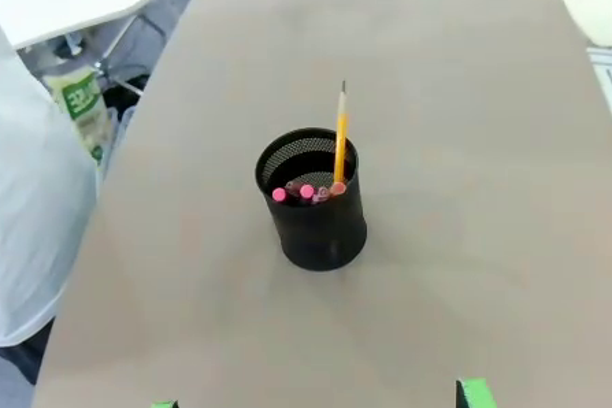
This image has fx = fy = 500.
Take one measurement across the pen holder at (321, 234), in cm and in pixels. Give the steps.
Real size ≈ 12.5 cm
Edge pixels: (302, 129), (319, 270)
Apparent size = √((319 - 302)² + (270 - 129)²) = 142 px
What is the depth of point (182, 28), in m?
0.703
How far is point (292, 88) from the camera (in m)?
0.583
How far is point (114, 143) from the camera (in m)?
1.801
